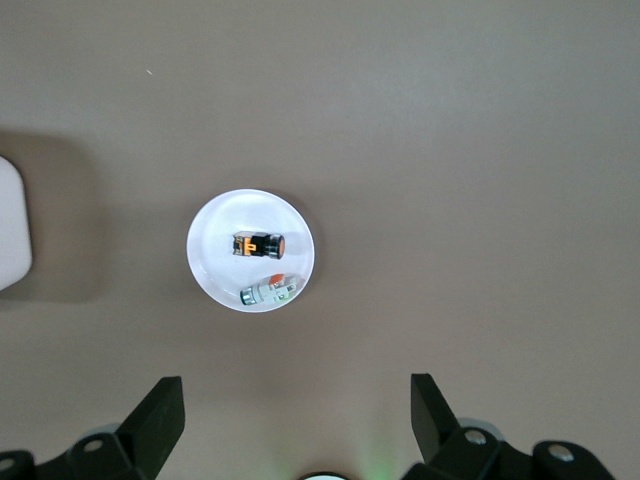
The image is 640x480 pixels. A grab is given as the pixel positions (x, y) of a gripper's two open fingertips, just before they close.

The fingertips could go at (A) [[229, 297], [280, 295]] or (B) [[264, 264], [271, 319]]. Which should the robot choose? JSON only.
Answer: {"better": "B", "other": "too_narrow"}

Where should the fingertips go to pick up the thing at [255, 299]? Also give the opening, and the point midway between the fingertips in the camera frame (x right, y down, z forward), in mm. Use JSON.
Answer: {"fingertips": [[261, 268], [263, 317]], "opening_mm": 79, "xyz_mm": [-89, 77, 578]}

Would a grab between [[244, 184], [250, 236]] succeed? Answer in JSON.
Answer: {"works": false, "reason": "finger_hits_object"}

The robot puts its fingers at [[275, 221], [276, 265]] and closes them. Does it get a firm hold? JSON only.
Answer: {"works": true}

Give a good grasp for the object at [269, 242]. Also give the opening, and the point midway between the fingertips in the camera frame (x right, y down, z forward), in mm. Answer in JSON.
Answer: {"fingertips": [[261, 224], [261, 258]], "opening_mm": 50, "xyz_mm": [-87, 1, 557]}

